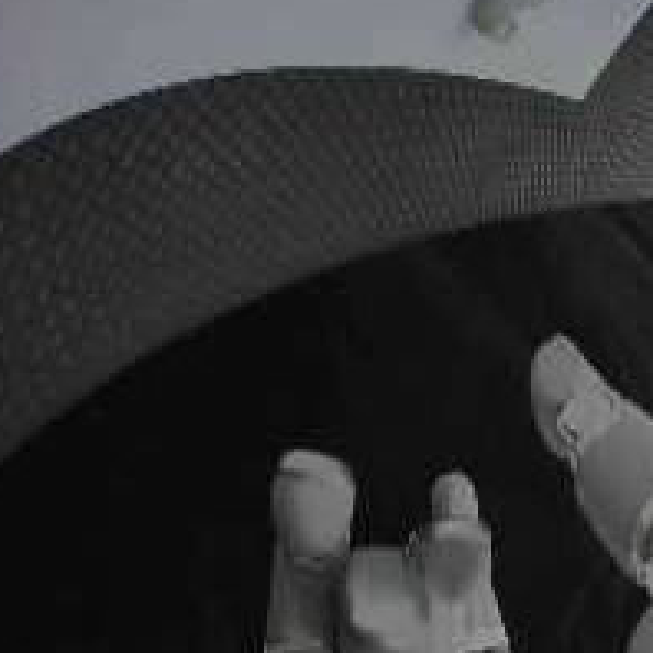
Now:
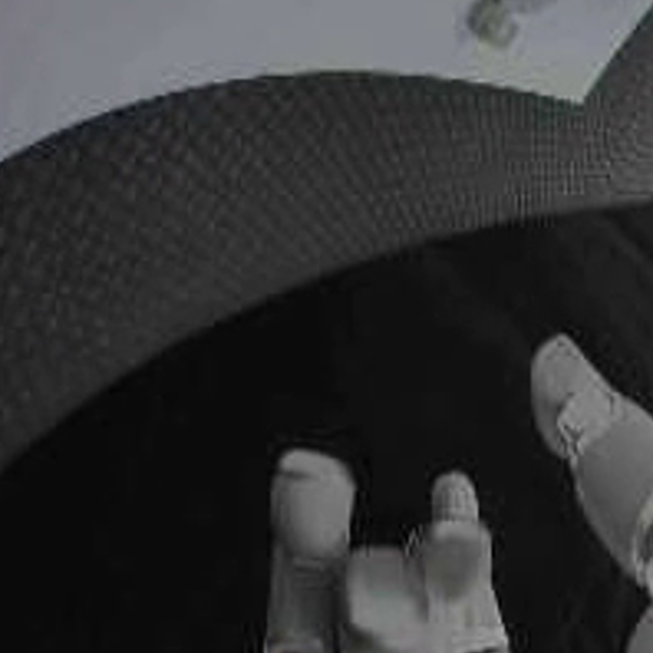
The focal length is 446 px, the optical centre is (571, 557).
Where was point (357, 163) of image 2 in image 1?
[358, 158]
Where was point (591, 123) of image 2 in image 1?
[592, 120]
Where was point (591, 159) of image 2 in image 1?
[593, 157]
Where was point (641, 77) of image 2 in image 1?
[642, 74]
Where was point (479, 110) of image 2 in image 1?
[481, 106]
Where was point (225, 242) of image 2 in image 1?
[225, 236]
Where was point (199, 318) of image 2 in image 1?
[199, 313]
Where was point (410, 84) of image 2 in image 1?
[412, 78]
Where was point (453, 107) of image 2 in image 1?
[454, 102]
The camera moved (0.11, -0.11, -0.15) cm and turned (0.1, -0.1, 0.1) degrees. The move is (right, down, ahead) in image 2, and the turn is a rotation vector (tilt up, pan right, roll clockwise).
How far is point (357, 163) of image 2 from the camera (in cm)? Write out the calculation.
In image 1: (358, 158)
Lens distortion: too large to triangulate
Depth by eye ≈ 20.5 cm
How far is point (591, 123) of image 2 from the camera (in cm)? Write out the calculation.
In image 1: (592, 120)
Lens distortion: too large to triangulate
Depth by eye ≈ 35.5 cm
